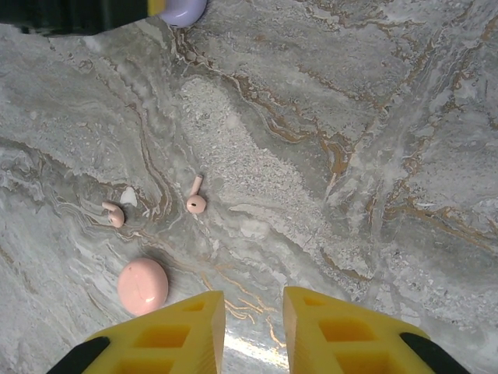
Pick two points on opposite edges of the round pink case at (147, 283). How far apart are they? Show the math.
Actual size: about 4.7 cm
Edges: (118, 295), (166, 276)
Size in the image = sqrt((166 - 118)^2 + (295 - 276)^2) = 52 px
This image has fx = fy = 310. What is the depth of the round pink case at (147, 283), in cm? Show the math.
Depth = focal length * actual size / size in the image = 310 * 4.7 / 52 = 28.0 cm
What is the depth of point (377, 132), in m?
0.218
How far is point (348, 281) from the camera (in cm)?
21.7
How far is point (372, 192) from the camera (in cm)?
21.6
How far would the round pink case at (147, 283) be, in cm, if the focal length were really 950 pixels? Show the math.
Depth = focal length * actual size / size in the image = 950 * 4.7 / 52 = 85.9 cm
